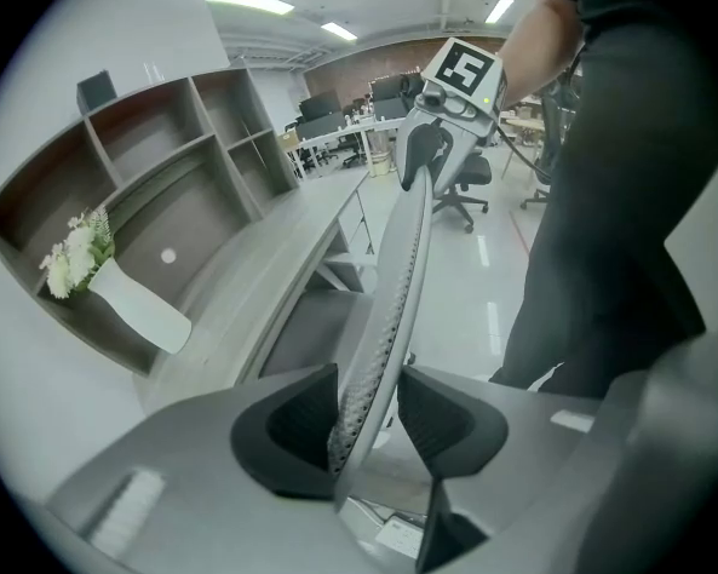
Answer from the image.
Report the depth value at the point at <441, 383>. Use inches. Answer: Approximately 3.0 inches.
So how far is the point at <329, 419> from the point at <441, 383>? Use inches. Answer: About 2.5 inches apart.
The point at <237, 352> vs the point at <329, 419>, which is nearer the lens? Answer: Going with the point at <329, 419>.
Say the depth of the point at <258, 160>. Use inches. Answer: 23.6 inches from the camera.
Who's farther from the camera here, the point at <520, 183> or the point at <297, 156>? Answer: My answer is the point at <297, 156>.
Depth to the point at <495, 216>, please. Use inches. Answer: Maybe 45.2 inches.
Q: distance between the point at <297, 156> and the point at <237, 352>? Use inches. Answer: My estimate is 119.6 inches.
